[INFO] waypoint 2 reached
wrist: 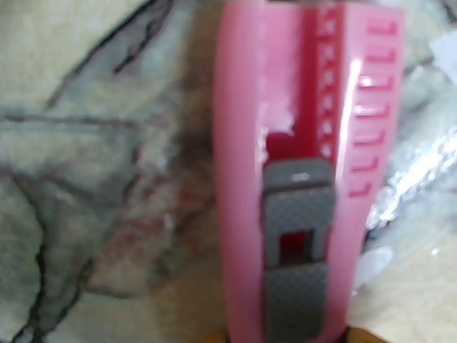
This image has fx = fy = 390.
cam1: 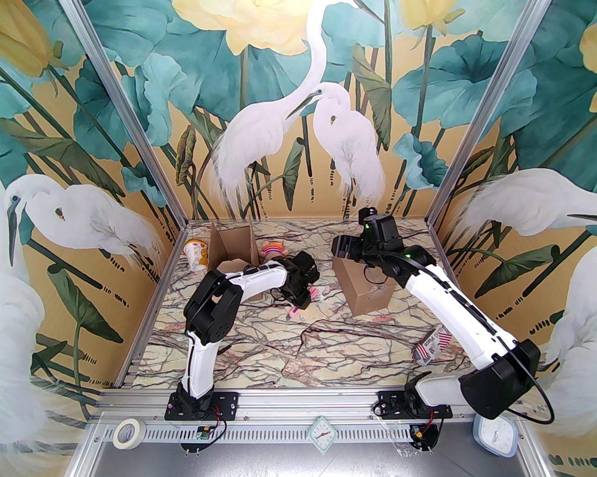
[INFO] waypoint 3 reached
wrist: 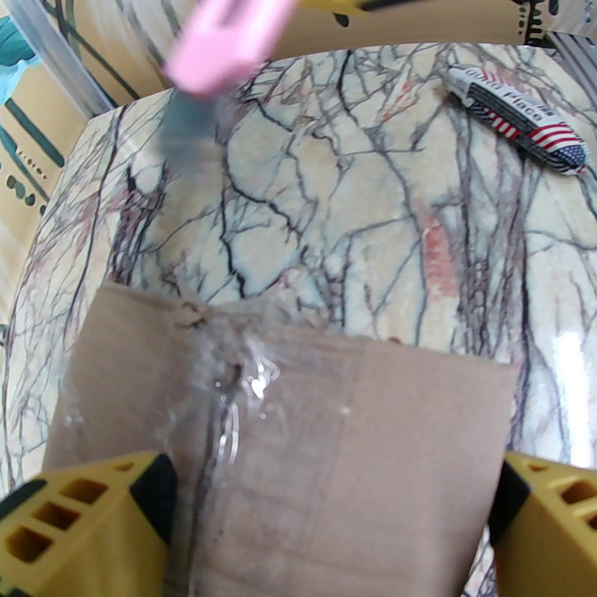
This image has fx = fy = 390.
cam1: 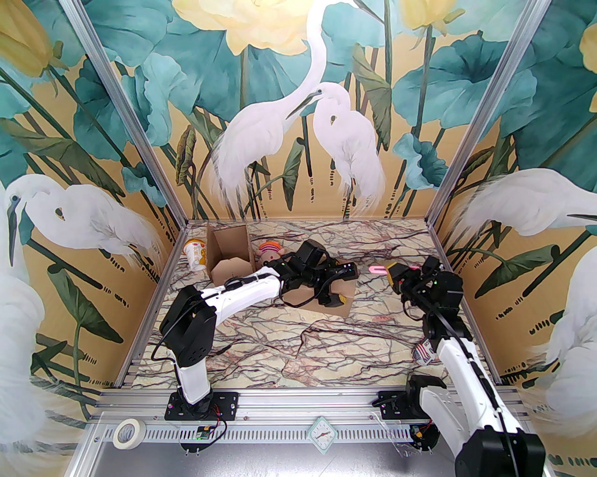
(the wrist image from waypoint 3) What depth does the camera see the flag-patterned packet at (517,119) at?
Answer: Somewhere near 28.4 cm.
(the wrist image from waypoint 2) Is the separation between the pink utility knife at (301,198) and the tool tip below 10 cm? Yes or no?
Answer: Yes.
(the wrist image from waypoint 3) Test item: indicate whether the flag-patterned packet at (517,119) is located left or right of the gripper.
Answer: The answer is right.
